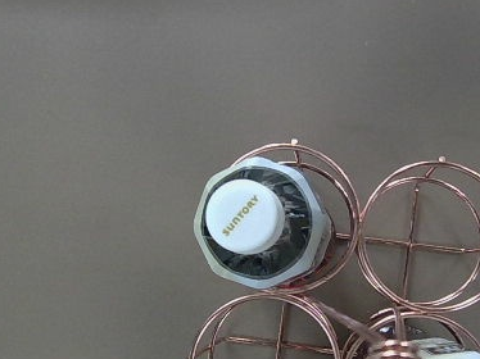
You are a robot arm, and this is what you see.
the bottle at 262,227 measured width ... 56 mm
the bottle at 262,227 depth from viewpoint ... 237 mm
